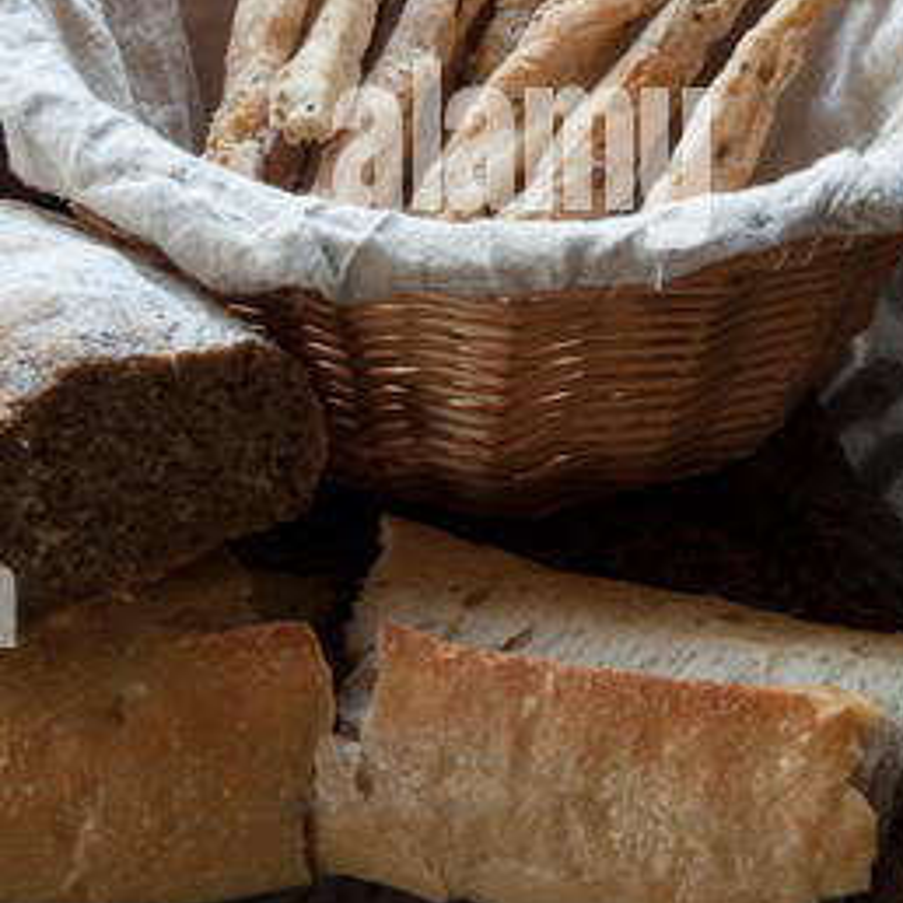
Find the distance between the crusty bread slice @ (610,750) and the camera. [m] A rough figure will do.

Approx. 0.70 meters

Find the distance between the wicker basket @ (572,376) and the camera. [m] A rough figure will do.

Approx. 0.76 meters

